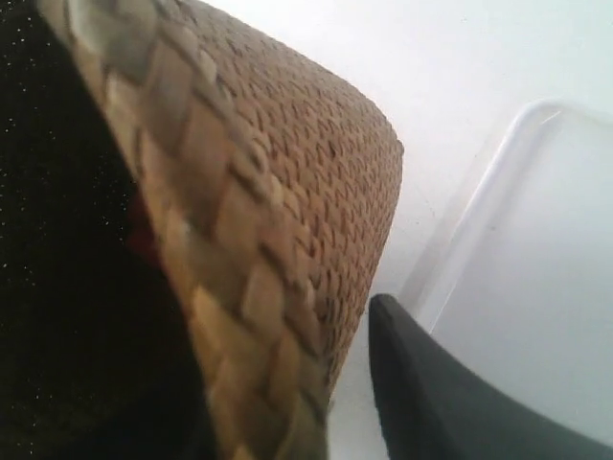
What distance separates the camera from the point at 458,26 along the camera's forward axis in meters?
0.383

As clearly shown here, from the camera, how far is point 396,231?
0.347 meters

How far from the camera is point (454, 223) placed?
0.343m

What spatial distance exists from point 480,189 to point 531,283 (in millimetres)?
73

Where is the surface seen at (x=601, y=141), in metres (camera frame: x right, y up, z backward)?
(0.212, 0.049, -0.341)

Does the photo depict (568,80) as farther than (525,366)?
Yes

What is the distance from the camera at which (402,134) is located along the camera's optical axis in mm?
367

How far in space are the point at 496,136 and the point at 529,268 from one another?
100mm

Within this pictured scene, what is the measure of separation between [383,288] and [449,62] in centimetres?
18.7

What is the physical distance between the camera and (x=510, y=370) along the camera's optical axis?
0.311 meters

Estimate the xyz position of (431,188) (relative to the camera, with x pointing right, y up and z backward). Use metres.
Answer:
(0.094, 0.016, -0.352)

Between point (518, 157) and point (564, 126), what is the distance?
0.040 metres

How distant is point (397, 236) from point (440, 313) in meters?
0.061

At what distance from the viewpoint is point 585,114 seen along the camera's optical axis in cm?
34.8

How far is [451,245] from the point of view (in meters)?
0.338

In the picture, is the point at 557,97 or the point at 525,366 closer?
the point at 525,366

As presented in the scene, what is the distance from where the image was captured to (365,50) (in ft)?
1.285

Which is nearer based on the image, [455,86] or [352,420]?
[352,420]

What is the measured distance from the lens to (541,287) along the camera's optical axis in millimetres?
321

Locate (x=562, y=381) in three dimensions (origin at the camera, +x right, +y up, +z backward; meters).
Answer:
(0.164, -0.110, -0.304)

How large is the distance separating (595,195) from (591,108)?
0.067m
